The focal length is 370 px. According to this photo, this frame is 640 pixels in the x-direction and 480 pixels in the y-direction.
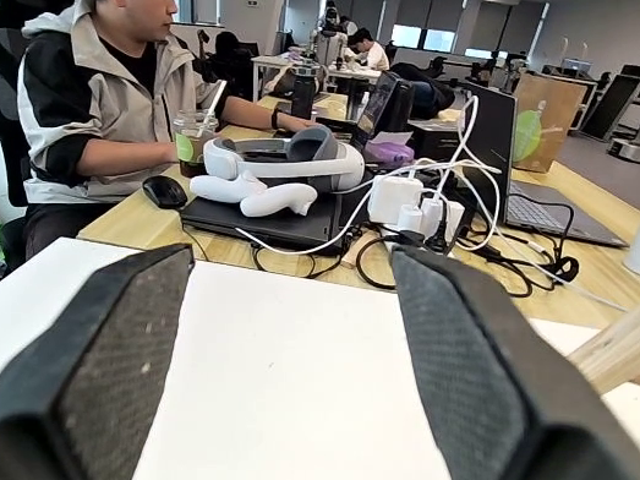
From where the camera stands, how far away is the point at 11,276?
42.7cm

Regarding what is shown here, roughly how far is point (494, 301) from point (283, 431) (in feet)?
0.95

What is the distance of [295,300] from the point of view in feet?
1.54

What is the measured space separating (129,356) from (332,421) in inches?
11.70

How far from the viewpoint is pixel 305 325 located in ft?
1.41

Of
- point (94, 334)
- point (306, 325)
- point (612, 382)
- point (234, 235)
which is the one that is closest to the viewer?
point (94, 334)

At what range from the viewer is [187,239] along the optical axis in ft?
1.87

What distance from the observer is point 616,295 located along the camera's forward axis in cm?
61.4

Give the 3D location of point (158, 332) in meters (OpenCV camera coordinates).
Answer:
(-0.035, 0.020, 0.077)

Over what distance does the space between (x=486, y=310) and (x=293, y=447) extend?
0.934 feet

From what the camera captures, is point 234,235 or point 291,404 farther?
point 234,235

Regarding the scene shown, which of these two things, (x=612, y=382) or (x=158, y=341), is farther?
(x=612, y=382)

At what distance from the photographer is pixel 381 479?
28.9cm

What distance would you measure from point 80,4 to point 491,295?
107.3 centimetres

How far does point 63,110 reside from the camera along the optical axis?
2.541ft

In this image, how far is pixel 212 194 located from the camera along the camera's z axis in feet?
2.00

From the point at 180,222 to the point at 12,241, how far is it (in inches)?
23.64

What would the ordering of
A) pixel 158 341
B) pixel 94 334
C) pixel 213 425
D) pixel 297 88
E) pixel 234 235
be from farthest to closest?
pixel 297 88 → pixel 234 235 → pixel 213 425 → pixel 158 341 → pixel 94 334

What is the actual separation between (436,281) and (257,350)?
33.8 cm

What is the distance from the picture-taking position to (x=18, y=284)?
16.33 inches

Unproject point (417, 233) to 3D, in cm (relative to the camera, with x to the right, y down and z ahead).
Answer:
(15.5, -1.1, 60.5)

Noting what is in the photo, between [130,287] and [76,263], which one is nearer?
[130,287]

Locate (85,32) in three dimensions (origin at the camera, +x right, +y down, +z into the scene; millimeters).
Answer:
(-528, -466, 804)
